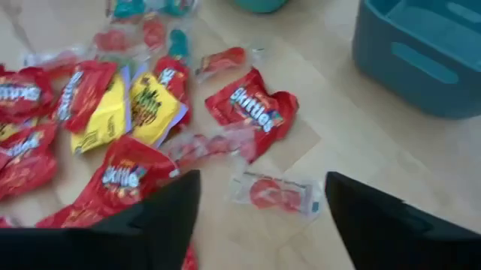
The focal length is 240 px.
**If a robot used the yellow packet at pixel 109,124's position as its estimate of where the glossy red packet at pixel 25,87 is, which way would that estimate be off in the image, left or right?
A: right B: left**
A

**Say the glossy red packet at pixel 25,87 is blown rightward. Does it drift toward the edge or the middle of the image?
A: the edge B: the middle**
B

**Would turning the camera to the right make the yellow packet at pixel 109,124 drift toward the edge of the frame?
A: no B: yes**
B

